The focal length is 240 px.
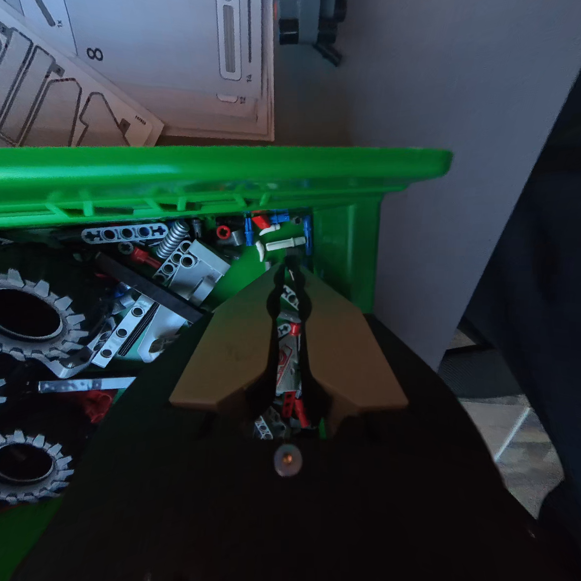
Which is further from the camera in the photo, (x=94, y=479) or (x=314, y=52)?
(x=314, y=52)

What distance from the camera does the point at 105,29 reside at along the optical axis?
0.348ft

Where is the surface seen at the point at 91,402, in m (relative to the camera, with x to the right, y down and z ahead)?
(-0.122, 0.069, 0.150)

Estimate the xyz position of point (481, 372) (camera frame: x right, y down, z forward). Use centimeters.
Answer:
(27.1, 11.7, 34.6)

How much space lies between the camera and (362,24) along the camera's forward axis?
125 millimetres

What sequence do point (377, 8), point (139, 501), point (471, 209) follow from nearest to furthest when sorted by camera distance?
point (139, 501), point (377, 8), point (471, 209)

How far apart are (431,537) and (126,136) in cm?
17.8

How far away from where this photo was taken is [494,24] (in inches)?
5.35

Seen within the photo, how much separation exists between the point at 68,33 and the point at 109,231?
8.3 cm

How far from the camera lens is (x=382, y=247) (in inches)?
6.63

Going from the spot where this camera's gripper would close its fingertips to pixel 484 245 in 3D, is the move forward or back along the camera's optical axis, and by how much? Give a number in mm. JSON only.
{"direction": "forward", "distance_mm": 31}

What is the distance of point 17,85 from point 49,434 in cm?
16.9

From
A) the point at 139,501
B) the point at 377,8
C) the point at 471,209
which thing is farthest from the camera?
the point at 471,209

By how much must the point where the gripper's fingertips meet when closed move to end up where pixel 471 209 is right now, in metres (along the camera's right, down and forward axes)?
(0.128, -0.042, 0.019)

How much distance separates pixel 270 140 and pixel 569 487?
325mm

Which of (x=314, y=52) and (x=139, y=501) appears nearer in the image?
(x=139, y=501)

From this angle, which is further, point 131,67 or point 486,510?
point 131,67

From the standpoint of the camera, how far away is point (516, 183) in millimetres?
171

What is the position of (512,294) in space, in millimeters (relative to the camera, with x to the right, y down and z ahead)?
(184, 4, 203)

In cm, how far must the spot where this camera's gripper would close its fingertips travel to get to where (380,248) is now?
6.6

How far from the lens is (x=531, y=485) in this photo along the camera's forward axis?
1778mm

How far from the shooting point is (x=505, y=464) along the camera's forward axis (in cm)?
164.7

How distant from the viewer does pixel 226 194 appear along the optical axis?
2.64 inches

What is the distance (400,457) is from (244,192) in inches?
2.86

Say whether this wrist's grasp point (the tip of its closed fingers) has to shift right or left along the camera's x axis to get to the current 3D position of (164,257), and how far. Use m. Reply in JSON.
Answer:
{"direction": "left", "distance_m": 0.068}

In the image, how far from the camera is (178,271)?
0.446 feet

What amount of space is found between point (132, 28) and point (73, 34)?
0.97 inches
